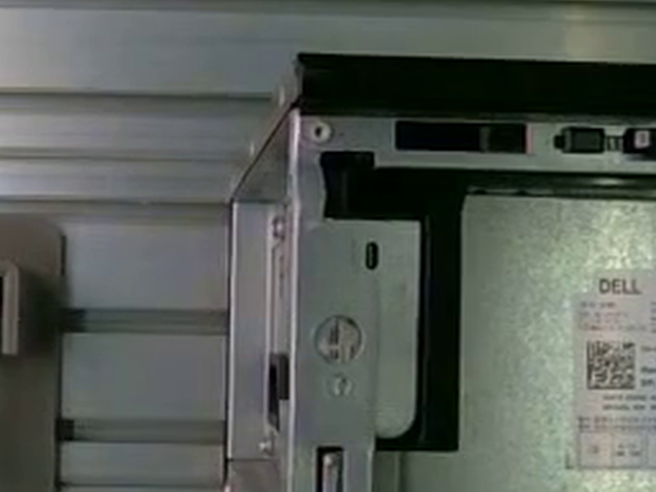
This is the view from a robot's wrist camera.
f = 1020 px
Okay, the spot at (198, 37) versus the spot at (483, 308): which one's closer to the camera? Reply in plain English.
It's the spot at (483, 308).
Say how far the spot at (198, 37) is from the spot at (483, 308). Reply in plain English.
~19.7 cm
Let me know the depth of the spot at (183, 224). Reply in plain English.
37.0 cm from the camera.
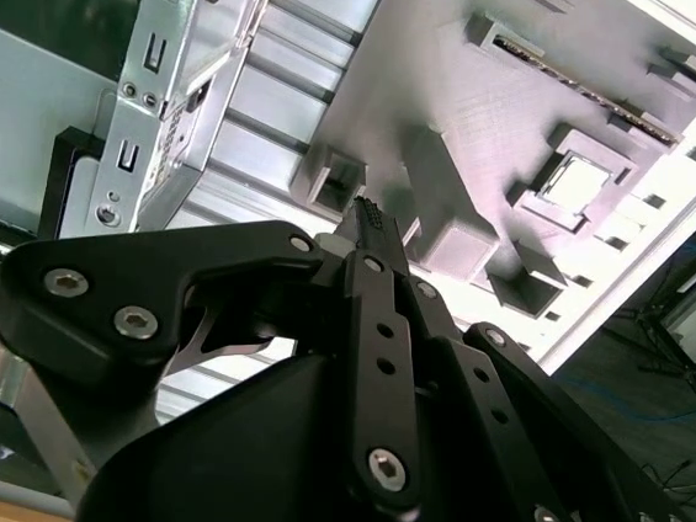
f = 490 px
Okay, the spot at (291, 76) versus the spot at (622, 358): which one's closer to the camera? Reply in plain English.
It's the spot at (291, 76).
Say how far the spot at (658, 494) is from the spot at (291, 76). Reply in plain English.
~29.6 cm
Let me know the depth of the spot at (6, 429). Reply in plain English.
8.3 cm from the camera.
